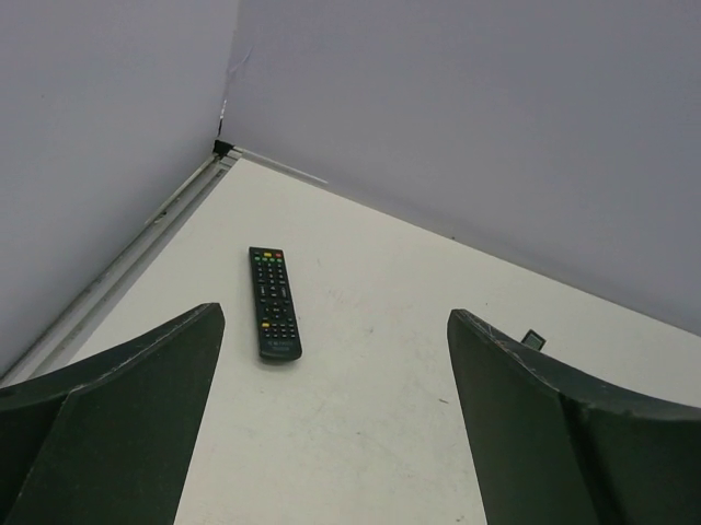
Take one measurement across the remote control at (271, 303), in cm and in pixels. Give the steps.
Real size ~ 4.3 cm
Edge pixels: (255, 305), (291, 301)
Size in the image = sqrt((291 - 255)**2 + (305 - 301)**2) = 36 px
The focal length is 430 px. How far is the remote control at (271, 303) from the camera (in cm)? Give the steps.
Depth = focal length * real size / size in the image = 430 * 4.3 / 36 = 51.4 cm
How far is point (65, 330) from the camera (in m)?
0.44
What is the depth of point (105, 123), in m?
0.43
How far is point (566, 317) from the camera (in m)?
0.73
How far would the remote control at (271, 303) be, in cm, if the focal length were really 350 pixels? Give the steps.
Depth = focal length * real size / size in the image = 350 * 4.3 / 36 = 41.8 cm
